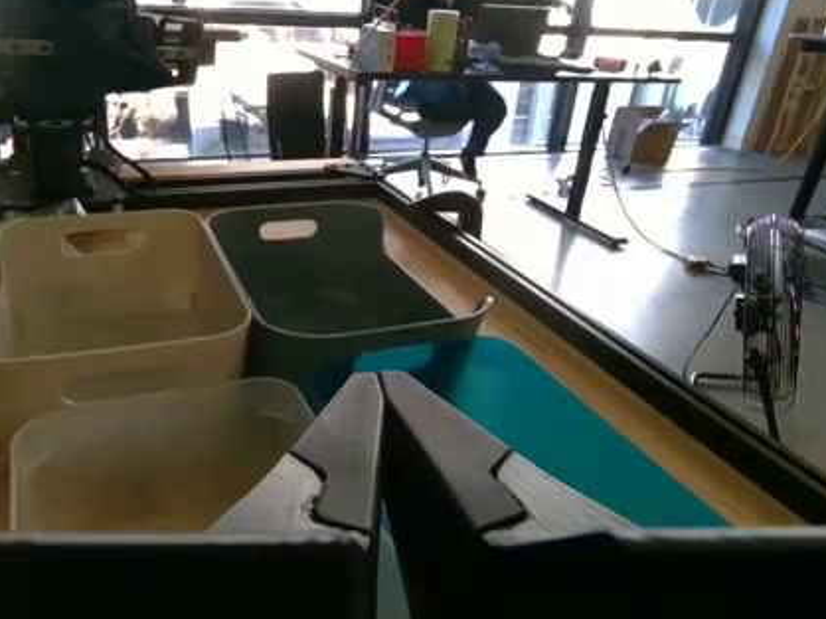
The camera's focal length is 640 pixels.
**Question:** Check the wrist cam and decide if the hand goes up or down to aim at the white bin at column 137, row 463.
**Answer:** Down.

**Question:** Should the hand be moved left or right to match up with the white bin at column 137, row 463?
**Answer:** Left.

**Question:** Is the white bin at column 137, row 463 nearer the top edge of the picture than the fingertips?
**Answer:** No.

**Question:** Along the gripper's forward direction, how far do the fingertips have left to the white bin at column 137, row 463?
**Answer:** 15.4 cm.

